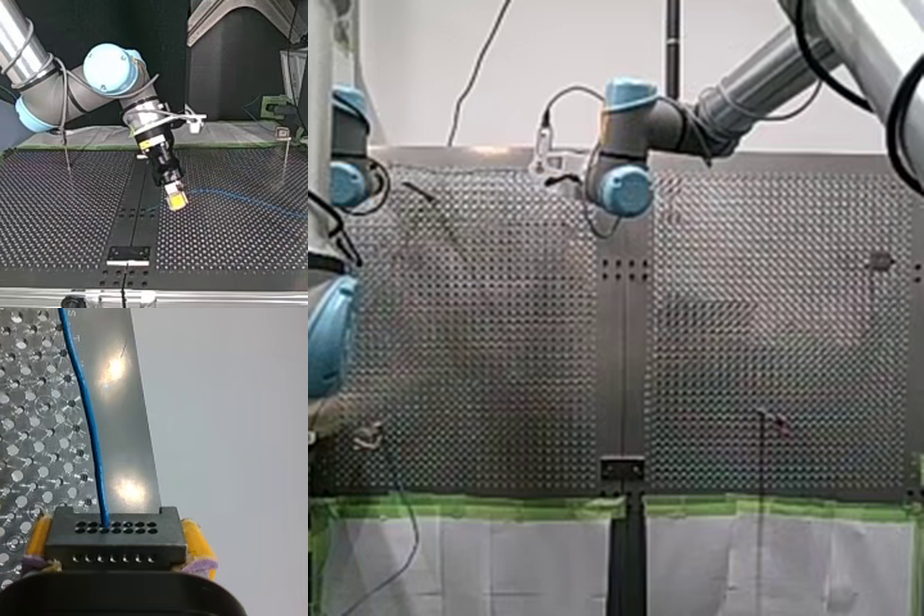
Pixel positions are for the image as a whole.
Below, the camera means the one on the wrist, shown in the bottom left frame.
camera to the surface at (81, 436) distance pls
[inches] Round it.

approximately 12 inches

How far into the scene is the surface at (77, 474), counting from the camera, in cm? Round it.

approximately 30 centimetres

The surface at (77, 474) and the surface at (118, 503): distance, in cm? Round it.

approximately 4 centimetres

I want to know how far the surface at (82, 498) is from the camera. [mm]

approximately 301 millimetres

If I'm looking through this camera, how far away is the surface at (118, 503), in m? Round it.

approximately 0.31 metres

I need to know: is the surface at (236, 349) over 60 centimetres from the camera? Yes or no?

no

